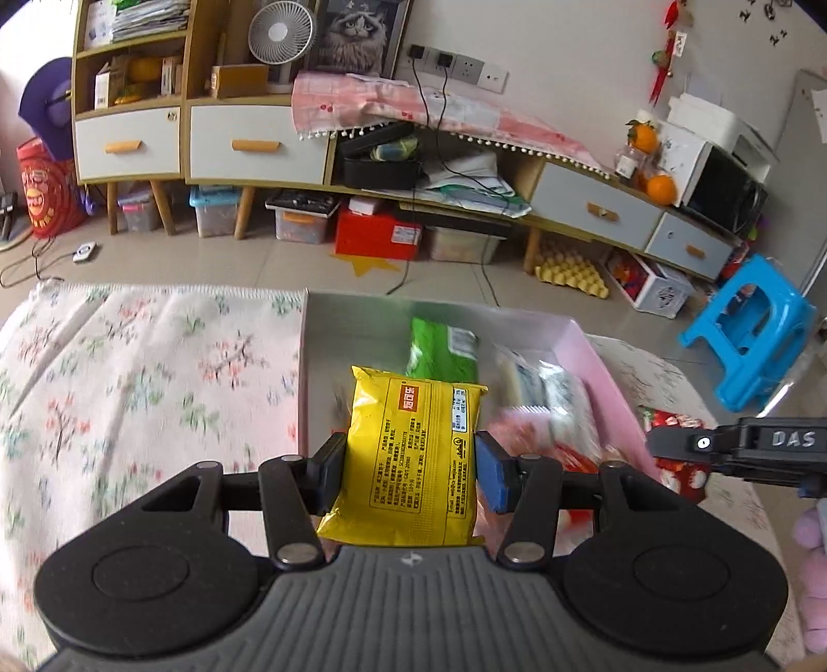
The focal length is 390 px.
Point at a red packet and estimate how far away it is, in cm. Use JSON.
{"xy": [672, 466], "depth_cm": 16.7}
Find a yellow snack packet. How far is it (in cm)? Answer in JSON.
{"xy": [414, 460], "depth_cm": 13.7}
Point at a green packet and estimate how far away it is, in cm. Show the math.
Position in the image: (442, 352)
Endpoints: (410, 347), (476, 354)
Span in pixels = sqrt((476 - 410)^2 + (354 - 347)^2) = 66 px
Actual span ≈ 4.8 cm
Distance from the camera = focal length * actual span / span in pixels = 390 * 4.8 / 66 = 28.4 cm
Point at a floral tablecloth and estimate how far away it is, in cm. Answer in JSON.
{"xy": [129, 372], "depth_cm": 23.7}
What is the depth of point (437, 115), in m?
0.80
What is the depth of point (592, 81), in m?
0.93
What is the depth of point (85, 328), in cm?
25.2
